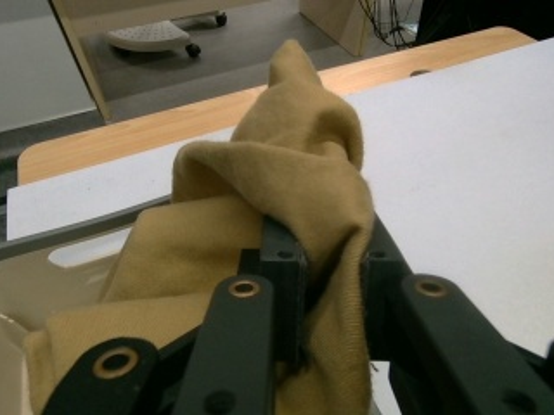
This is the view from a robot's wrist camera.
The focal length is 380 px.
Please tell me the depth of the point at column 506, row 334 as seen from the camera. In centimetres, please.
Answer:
28.0
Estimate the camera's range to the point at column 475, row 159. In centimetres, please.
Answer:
40.7
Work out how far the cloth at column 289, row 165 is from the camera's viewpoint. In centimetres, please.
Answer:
9.5
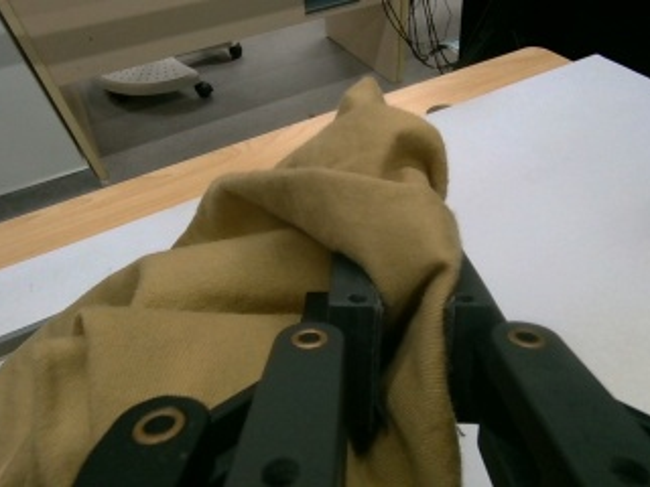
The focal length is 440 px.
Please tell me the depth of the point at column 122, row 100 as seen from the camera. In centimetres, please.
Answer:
182.0
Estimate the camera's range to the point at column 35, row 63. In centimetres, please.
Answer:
119.0
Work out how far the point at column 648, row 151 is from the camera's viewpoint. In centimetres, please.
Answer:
44.8
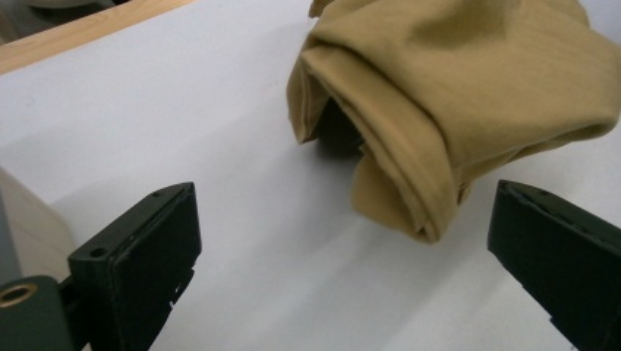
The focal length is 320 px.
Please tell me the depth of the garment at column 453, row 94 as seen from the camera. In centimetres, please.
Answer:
11.6
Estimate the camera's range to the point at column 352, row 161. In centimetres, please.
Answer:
23.8
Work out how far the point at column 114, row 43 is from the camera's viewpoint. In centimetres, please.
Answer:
32.4
